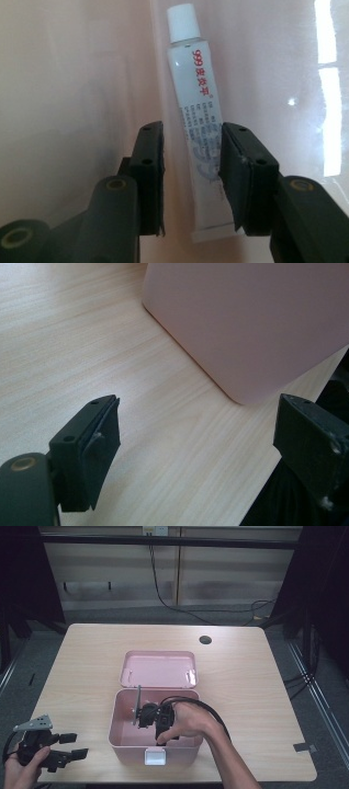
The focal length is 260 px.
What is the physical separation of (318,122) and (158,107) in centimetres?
8.9

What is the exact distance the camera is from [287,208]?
6.7cm

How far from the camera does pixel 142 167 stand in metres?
0.076

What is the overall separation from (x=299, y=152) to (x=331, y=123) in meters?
0.022

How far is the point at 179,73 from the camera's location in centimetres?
10.7

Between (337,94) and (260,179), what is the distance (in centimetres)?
9.1

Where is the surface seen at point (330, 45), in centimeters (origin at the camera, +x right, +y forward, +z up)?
(7.9, 13.1, 4.4)

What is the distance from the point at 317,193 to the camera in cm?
6.9

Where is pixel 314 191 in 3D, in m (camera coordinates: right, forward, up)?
(0.038, 0.070, -0.016)

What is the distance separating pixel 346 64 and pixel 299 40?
26mm

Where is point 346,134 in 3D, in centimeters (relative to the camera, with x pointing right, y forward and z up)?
(9.1, 13.8, -0.2)

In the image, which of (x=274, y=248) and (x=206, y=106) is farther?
(x=206, y=106)

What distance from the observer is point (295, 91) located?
14.0 cm

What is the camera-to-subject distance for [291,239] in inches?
2.57

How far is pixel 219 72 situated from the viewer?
0.148 m

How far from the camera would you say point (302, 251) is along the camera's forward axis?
5.7cm

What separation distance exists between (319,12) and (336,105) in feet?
0.158

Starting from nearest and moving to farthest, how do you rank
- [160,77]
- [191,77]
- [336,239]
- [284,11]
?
[336,239], [191,77], [284,11], [160,77]

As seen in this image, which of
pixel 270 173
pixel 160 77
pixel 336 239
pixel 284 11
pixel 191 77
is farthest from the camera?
pixel 160 77

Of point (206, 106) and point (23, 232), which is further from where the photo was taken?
point (206, 106)

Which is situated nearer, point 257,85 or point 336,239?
point 336,239

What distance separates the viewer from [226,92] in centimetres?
15.0

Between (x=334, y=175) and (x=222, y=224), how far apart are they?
0.222 feet
